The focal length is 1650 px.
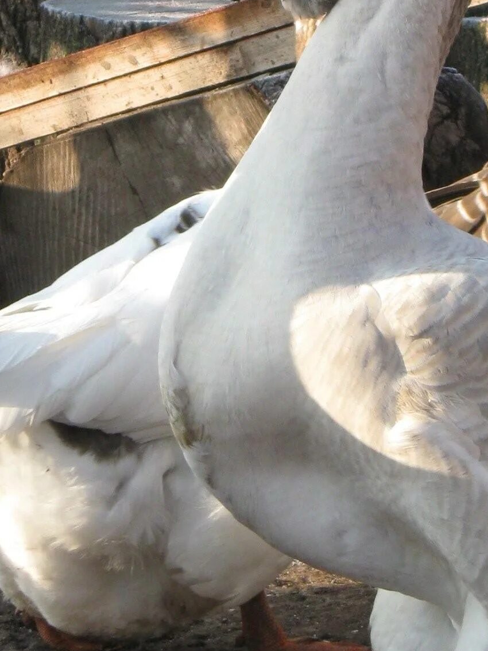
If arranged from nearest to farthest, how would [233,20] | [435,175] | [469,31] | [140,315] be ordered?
[140,315]
[233,20]
[435,175]
[469,31]

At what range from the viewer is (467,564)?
252cm

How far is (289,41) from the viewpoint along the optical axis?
169 inches

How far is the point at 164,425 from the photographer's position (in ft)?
10.5

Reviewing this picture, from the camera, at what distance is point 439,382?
2.50 meters

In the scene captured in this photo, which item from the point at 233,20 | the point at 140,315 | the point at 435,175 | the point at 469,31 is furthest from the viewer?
the point at 469,31

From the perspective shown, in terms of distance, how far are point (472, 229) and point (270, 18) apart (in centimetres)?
82

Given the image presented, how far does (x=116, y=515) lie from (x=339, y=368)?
937 mm

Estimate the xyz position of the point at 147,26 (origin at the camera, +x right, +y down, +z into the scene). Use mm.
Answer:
(-306, -942, 5195)

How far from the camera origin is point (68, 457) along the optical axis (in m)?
3.27

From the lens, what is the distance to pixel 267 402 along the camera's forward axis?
253 cm

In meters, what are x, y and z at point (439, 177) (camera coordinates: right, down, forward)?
(0.62, -0.47, 5.23)

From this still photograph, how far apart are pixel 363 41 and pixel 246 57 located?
177 cm

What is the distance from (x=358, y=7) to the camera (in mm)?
2555

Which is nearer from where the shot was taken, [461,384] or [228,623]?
[461,384]

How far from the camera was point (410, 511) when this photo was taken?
253 centimetres

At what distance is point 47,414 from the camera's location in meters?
3.17

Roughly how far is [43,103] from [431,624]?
6.71 feet

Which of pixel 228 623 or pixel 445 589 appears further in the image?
pixel 228 623

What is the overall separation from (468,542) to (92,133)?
9.17 feet

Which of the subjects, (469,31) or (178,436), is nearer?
(178,436)

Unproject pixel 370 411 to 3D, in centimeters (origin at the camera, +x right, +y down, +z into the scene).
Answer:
(19, 13, 249)

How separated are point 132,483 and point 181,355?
26.7 inches
